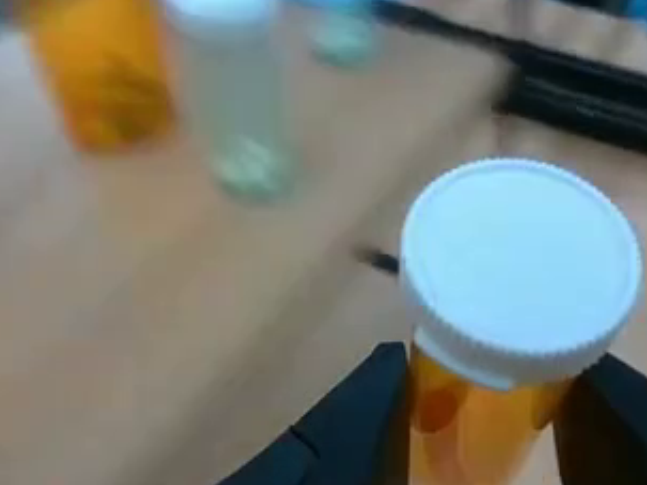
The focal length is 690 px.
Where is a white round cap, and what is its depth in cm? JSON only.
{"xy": [522, 257], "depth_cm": 7.6}
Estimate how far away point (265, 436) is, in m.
0.155
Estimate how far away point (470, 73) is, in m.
0.267
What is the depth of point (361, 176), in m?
0.222
